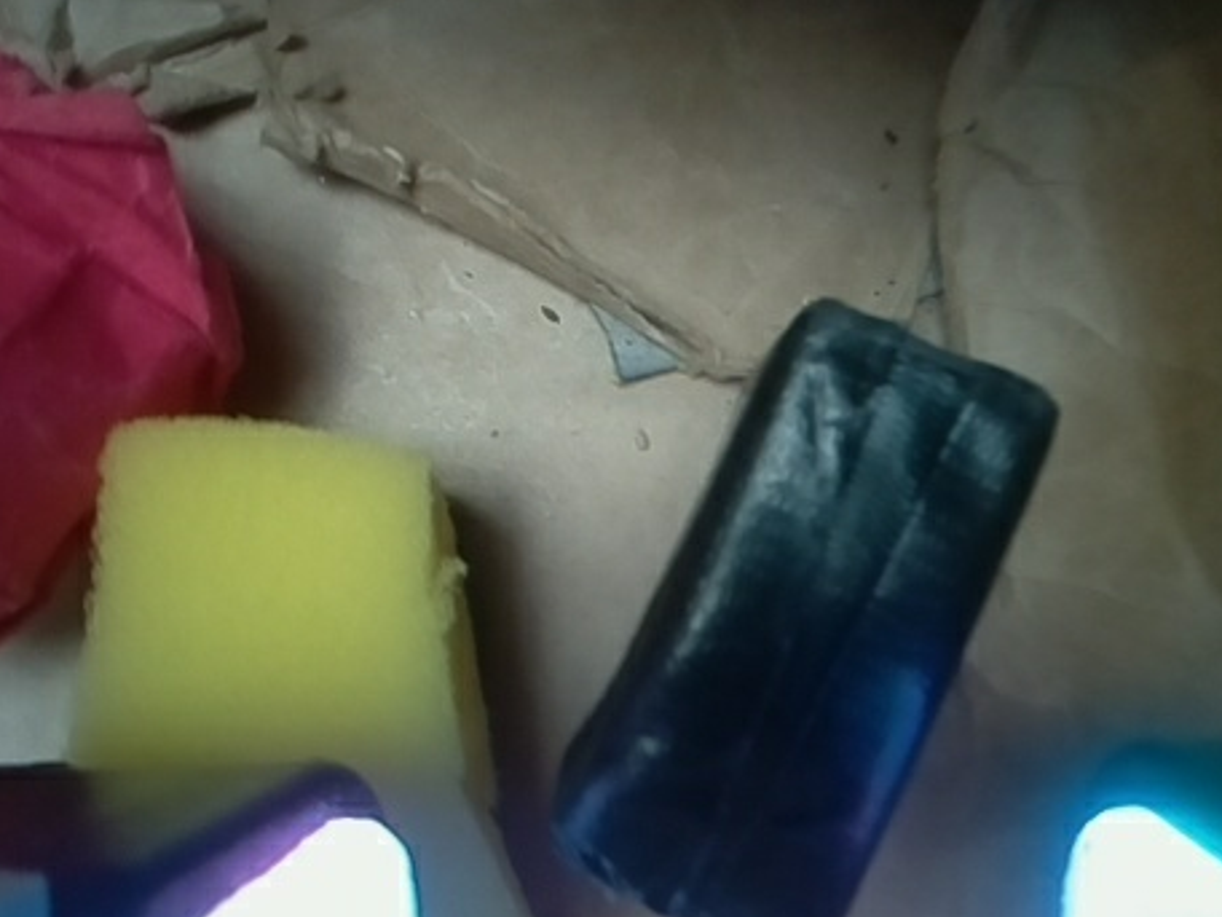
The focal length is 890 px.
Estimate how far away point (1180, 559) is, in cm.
8.5
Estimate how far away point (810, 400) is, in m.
0.065
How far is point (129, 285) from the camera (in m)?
0.068
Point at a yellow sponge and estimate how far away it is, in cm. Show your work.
Location: (277, 607)
Edge pixels: (94, 586), (463, 616)
Span in pixels = sqrt((463 - 94)^2 + (616 - 586)^2) = 370 px
Physical span ≈ 2.9 cm
Distance = focal length * physical span / span in pixels = 890 * 2.9 / 370 = 7.0 cm
